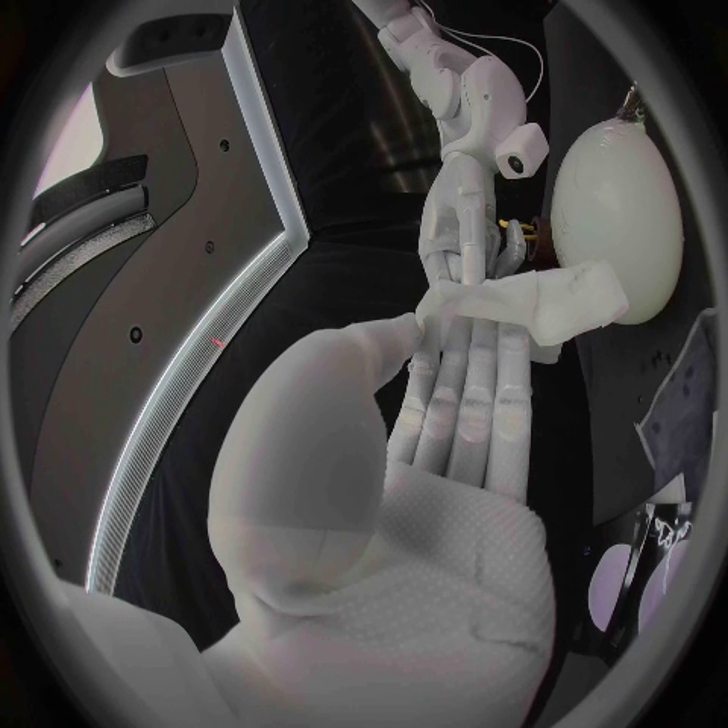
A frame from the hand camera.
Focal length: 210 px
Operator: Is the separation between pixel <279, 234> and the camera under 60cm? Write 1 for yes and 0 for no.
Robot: 0
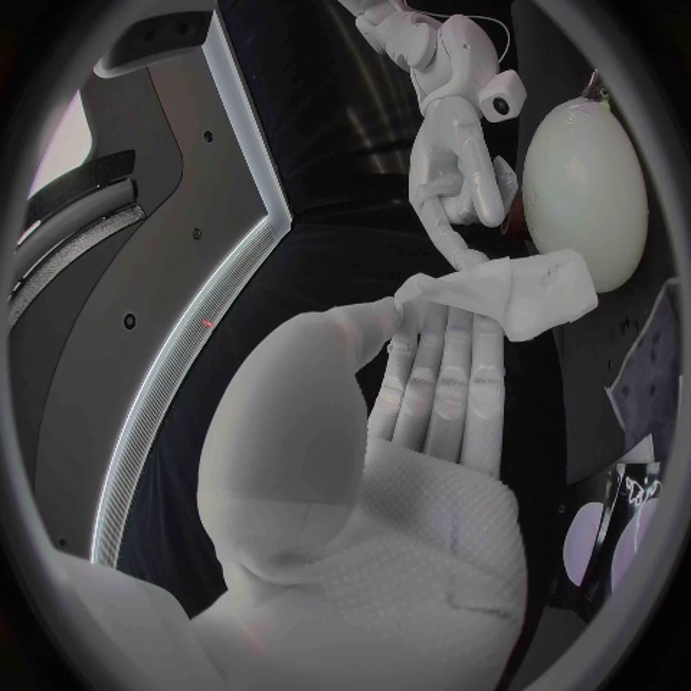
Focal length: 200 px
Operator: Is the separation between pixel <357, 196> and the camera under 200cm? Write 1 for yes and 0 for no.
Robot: 1
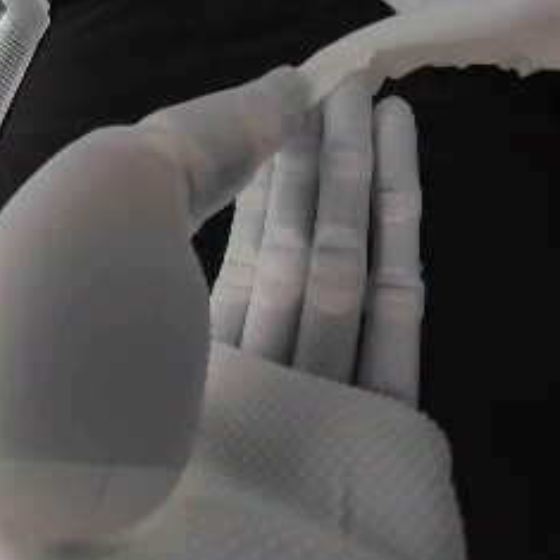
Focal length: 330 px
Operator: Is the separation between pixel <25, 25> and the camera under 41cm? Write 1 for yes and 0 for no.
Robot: 0
